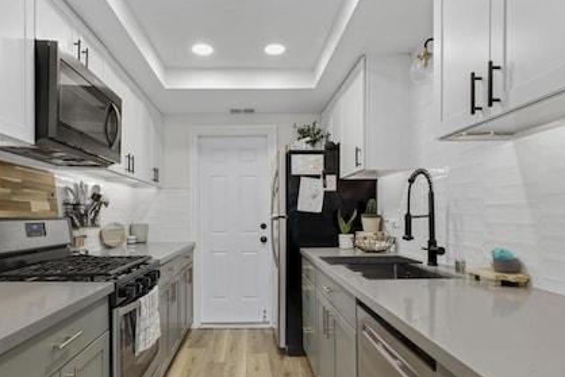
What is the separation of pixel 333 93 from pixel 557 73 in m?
2.79

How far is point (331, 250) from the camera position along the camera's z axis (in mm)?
3176

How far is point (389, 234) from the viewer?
313cm

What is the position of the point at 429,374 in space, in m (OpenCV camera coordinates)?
(0.36, 0.46, 1.00)

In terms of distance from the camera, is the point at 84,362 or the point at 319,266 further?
the point at 319,266

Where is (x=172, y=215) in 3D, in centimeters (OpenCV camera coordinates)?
(-117, 29, 426)

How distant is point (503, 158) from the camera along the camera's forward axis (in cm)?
180

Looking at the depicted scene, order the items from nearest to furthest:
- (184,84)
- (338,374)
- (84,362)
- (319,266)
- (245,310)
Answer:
(84,362)
(338,374)
(319,266)
(184,84)
(245,310)

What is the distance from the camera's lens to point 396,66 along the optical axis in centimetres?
289

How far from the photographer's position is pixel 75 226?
268cm

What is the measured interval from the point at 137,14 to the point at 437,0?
179 cm

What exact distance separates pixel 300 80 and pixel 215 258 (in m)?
2.00

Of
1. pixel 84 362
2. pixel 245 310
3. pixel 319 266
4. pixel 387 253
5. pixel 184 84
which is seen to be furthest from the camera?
pixel 245 310

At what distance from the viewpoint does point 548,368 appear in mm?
767

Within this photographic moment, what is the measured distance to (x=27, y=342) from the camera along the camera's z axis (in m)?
1.02

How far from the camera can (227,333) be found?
4.00 metres

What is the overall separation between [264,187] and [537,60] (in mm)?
3341

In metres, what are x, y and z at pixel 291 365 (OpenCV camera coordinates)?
(0.06, 1.40, 3.15)

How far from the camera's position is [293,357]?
3.33 metres

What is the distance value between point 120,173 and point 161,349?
4.12 feet

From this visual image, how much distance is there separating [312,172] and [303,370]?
62.0 inches

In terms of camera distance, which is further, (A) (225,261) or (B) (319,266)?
(A) (225,261)
